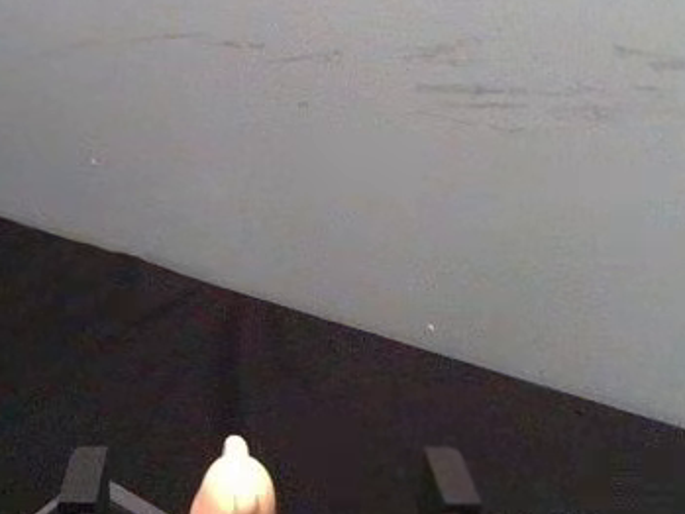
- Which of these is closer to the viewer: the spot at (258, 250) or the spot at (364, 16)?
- the spot at (364, 16)
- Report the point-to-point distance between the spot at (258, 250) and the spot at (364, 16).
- 181 mm
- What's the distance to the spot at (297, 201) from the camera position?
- 493 mm
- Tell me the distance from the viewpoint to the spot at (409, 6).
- 400 mm
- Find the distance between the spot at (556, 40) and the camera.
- 371 mm
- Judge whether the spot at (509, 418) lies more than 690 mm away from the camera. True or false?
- false
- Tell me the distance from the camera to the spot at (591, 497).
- 367 mm
